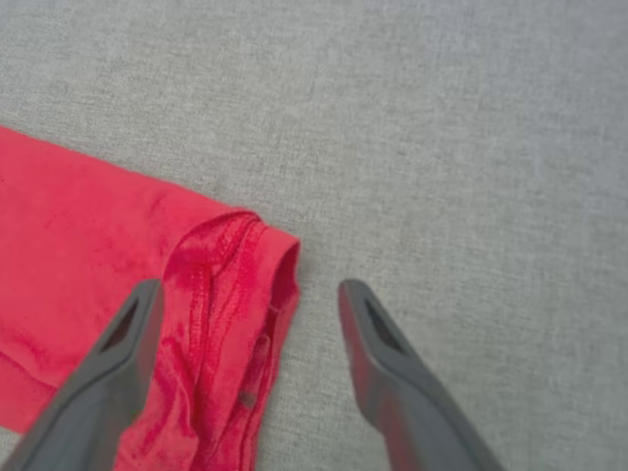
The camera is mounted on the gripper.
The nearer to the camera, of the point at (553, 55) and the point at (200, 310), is the point at (200, 310).
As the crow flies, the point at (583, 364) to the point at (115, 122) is 23.1 cm.
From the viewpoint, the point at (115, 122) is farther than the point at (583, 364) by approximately 4.0 cm.
